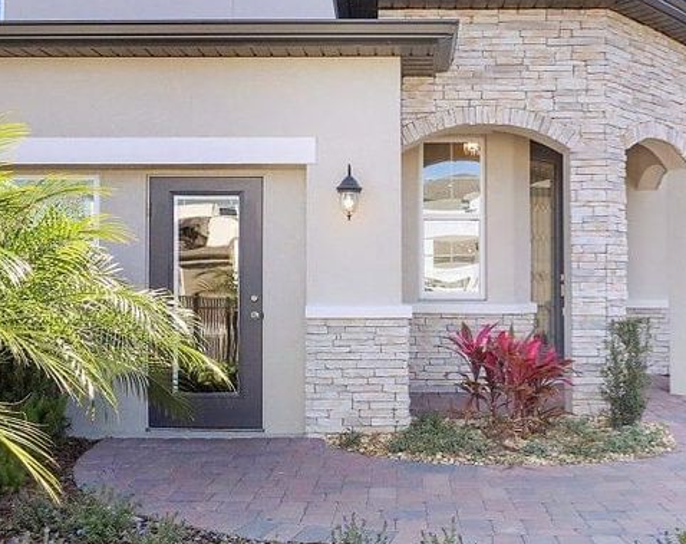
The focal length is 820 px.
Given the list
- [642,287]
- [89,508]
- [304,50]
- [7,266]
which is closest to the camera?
[7,266]

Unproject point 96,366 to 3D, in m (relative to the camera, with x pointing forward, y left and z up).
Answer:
(3.74, 1.15, -0.44)

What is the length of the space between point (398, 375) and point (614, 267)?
2.66 meters

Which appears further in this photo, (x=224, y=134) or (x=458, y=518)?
(x=224, y=134)

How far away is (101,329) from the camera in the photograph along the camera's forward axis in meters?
3.99

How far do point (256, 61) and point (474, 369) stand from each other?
11.6 ft

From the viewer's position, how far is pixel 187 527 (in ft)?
16.4

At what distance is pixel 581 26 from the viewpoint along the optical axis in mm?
8636

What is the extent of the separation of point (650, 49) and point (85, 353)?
775 cm

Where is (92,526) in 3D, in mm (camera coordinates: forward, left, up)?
(4678, 1450, -1452)

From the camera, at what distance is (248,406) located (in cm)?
784

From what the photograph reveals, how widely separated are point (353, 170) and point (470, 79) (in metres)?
1.95

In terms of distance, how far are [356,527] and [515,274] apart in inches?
248

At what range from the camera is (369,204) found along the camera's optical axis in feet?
25.2

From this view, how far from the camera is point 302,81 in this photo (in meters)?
7.57

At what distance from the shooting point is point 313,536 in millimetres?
4924

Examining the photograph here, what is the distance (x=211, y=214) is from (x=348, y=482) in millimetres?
2874

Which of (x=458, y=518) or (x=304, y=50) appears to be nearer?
(x=458, y=518)

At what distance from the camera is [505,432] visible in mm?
7776

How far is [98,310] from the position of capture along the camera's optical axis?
384cm

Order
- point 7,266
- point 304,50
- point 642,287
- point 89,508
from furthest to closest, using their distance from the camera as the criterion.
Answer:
point 642,287 > point 304,50 > point 89,508 > point 7,266

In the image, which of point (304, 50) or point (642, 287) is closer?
point (304, 50)

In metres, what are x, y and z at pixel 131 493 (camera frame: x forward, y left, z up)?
(5.77, 1.51, -1.55)
